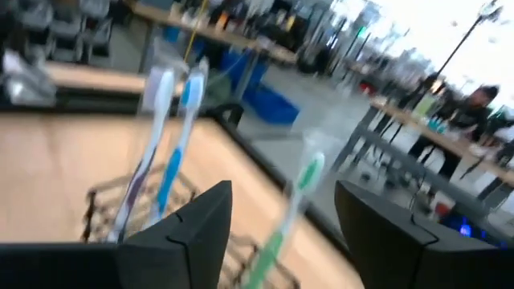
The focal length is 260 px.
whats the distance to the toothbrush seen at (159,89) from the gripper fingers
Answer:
roughly 11.2 cm
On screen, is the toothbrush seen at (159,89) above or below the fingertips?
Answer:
above
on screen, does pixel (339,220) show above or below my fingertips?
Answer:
below
